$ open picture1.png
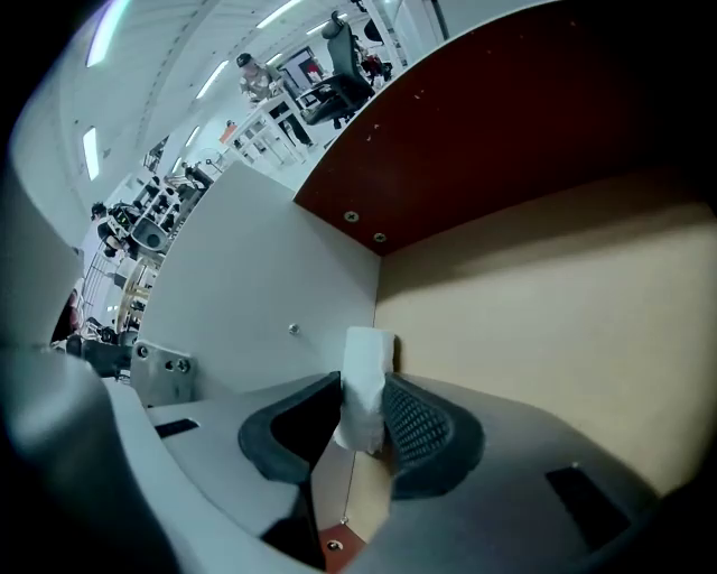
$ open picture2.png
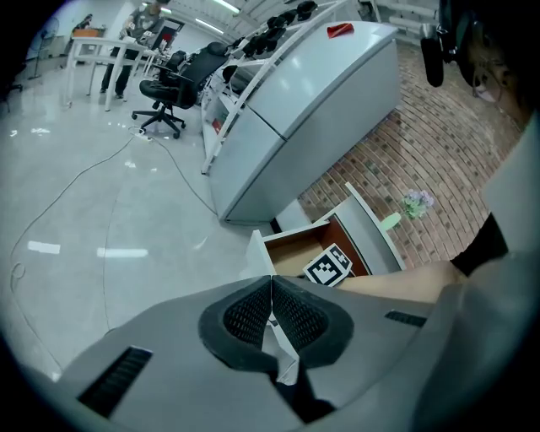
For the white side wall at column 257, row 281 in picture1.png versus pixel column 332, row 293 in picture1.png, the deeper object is pixel column 332, row 293 in picture1.png.
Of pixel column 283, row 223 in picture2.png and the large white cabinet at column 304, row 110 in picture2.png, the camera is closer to the large white cabinet at column 304, row 110 in picture2.png.
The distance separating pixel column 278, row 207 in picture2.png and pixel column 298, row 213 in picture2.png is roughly 186 mm.
